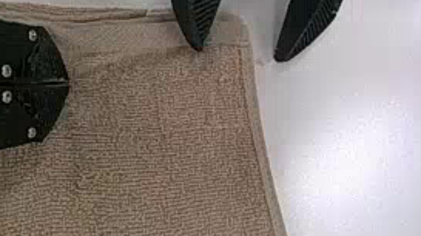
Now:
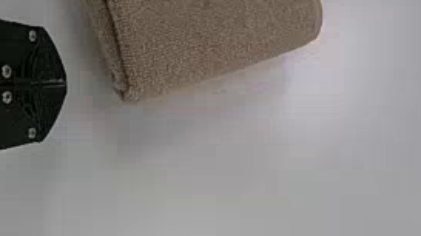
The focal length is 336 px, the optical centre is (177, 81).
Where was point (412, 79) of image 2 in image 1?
out of view
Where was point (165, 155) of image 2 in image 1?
out of view
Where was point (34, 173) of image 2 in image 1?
out of view
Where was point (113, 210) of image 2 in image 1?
out of view
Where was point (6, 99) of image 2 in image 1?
on the gripper
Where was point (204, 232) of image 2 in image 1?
out of view
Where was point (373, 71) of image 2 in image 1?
out of view
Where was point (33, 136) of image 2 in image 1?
on the gripper
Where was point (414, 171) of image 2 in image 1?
out of view
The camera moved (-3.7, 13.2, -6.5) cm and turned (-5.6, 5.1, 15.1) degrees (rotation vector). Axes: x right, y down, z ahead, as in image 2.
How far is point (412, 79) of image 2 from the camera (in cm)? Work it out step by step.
Match in image 1: out of view, so can't triangulate
Depth by eye ≈ 37.7 cm
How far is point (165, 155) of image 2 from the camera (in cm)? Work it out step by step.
Match in image 1: out of view, so can't triangulate
Depth by eye ≈ 25.5 cm
